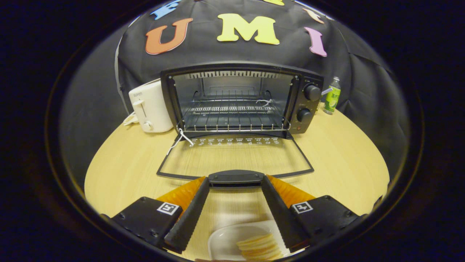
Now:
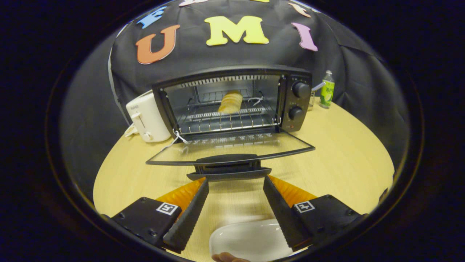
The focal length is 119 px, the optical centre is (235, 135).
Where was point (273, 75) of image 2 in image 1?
[286, 74]
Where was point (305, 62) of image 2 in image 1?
[313, 67]
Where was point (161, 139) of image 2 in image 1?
[162, 130]
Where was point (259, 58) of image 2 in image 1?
[269, 58]
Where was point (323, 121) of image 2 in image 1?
[326, 126]
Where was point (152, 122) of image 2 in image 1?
[154, 111]
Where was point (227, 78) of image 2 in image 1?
[238, 73]
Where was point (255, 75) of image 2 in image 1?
[266, 73]
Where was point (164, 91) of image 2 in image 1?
[173, 79]
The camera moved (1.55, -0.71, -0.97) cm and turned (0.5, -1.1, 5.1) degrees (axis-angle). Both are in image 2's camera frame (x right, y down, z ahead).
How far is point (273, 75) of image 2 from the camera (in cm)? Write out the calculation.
In image 1: (286, 74)
Lens distortion: too large to triangulate
Depth by eye ≈ 18.1 cm
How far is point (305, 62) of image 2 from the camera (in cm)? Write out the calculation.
In image 1: (313, 67)
Lens distortion: too large to triangulate
Depth by eye ≈ 49.4 cm
